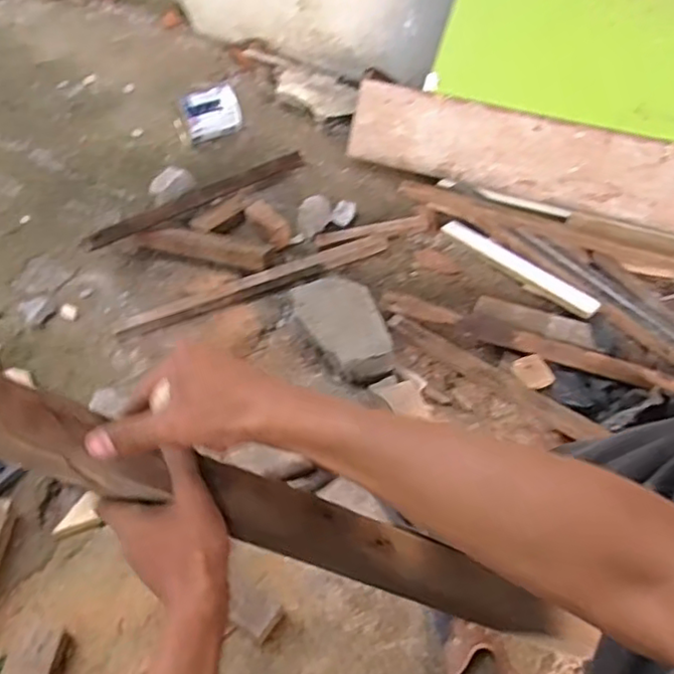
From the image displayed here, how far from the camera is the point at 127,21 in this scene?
76.74 inches

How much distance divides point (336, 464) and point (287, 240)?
98.0 centimetres

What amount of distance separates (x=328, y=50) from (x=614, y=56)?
0.781 metres

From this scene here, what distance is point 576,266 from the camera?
1.234 meters

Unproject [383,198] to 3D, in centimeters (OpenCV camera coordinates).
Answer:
(10.6, -31.3, 146.7)

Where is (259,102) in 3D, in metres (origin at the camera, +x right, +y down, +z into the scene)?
(-0.202, -0.611, 1.691)

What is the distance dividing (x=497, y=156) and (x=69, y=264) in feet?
3.057

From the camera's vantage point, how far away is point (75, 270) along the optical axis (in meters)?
1.344

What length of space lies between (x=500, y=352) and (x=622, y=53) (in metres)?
0.697

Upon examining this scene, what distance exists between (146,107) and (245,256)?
67.5cm

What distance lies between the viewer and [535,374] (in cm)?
110.5

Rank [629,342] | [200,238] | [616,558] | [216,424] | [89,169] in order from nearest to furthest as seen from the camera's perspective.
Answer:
[616,558]
[216,424]
[629,342]
[200,238]
[89,169]

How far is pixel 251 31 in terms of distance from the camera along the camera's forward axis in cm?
186.6

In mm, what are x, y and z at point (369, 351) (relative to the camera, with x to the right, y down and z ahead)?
(56, 24, 1105)

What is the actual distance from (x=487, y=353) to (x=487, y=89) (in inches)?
27.99

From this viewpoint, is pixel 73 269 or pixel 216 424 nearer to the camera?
pixel 216 424

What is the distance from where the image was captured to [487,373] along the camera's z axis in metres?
1.128

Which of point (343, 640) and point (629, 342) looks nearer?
point (343, 640)

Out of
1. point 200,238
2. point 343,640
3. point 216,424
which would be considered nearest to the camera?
point 216,424

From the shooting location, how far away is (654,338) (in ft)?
3.788

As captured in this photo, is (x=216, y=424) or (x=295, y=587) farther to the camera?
(x=295, y=587)

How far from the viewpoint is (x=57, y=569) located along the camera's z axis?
952 mm

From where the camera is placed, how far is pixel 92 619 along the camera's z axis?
891 millimetres
